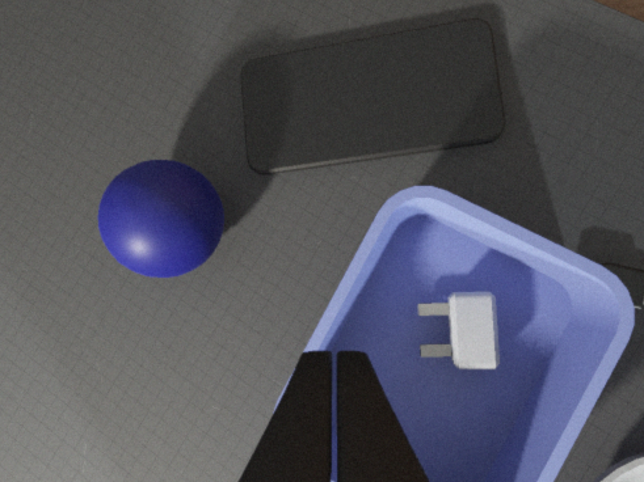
distance camera the plug at (638, 284)
Measure in centimetres.
Approximately 23.7 centimetres
Is it the case that the charger at (466, 330) is closer to the camera than point (3, 72)? Reply YES or NO.
YES
Would point (144, 376) be more than 60 centimetres from the camera in this shot? Reply YES or NO.
NO
Is point (17, 185) or is the bin at (479, 414) the farther one from the camera?
Point (17, 185)
How far is it from the bin at (479, 414) over to the plug at (638, 284) in centimetres?
Approximately 10.7 centimetres
If I'm looking through this camera, how far away is point (32, 456) in centimetres?
Approximately 30.6 centimetres
Please give distance of the charger at (466, 330) from the ball at (160, 218). Measure in centimetres.
Approximately 16.5 centimetres
